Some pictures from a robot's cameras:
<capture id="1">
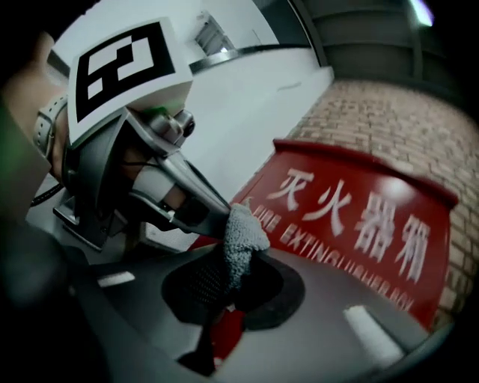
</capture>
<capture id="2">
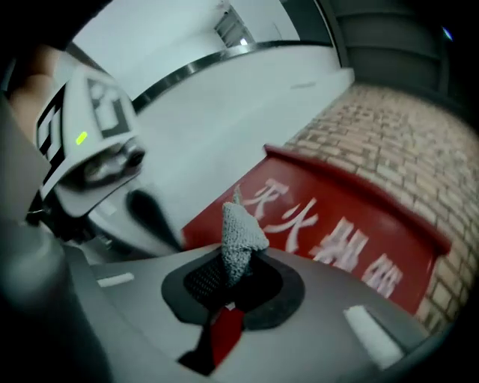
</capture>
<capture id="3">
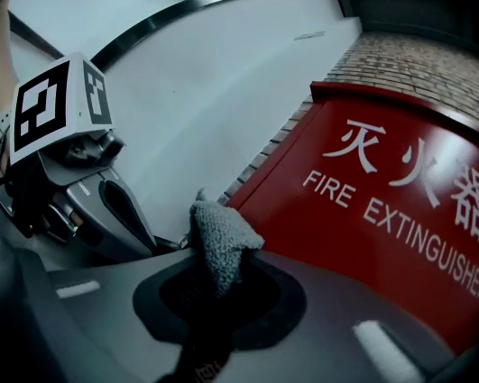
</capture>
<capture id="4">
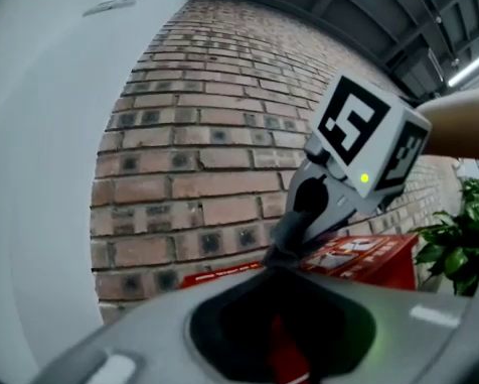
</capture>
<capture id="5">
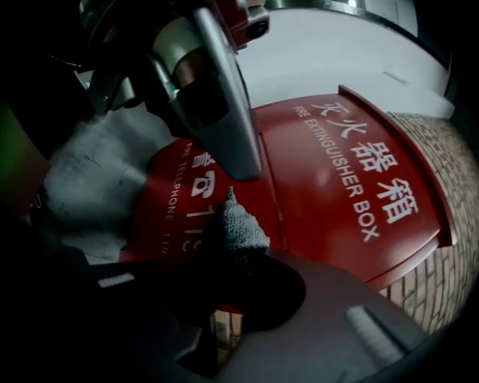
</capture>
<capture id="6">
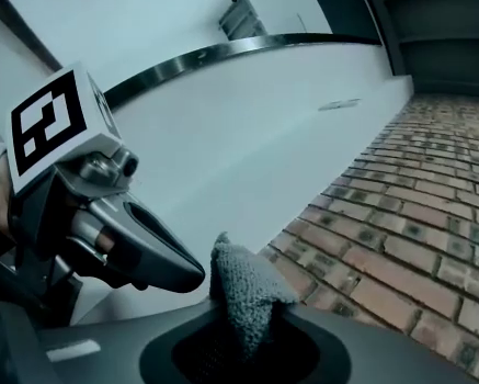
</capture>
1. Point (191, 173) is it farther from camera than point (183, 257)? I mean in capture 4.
yes
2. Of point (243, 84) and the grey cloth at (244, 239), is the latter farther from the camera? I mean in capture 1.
no
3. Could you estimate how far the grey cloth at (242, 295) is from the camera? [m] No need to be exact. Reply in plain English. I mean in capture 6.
The distance from the camera to the grey cloth at (242, 295) comes out to 0.07 m.
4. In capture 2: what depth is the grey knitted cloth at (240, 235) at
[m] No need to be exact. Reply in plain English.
Measured from the camera, the grey knitted cloth at (240, 235) is 0.08 m away.
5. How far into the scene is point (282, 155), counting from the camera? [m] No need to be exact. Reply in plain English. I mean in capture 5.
Seen from the camera, point (282, 155) lies at a depth of 0.14 m.
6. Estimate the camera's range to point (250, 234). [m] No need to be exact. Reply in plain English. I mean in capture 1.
The depth of point (250, 234) is 0.09 m.
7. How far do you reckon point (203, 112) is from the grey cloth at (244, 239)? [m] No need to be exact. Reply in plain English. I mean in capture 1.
Point (203, 112) and the grey cloth at (244, 239) sit about 0.55 m from each other.
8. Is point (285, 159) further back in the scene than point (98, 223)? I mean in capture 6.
yes
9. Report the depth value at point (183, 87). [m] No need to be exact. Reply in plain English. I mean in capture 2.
From the lens, point (183, 87) is about 0.37 m away.
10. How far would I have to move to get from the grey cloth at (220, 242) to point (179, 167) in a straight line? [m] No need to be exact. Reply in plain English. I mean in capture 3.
The 3D distance between the grey cloth at (220, 242) and point (179, 167) comes to 0.29 m.
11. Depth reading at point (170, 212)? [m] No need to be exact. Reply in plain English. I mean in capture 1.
Judging by eye, point (170, 212) is 0.07 m from the camera.
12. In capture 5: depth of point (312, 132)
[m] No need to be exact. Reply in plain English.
Looking through the camera, point (312, 132) is about 0.14 m away.
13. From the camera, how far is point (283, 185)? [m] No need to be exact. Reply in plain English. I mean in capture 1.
The camera is separated from point (283, 185) by 0.17 m.
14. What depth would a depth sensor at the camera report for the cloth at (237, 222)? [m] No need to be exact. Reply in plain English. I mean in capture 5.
The photo places the cloth at (237, 222) at a depth of 0.10 m.
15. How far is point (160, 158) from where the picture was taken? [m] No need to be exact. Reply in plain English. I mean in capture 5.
Looking through the camera, point (160, 158) is about 0.28 m away.
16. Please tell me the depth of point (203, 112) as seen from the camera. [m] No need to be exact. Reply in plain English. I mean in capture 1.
The range from the camera to point (203, 112) is 0.45 m.
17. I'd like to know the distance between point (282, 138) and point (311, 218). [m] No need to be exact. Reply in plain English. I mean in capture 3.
The distance of point (282, 138) from point (311, 218) is about 0.39 m.
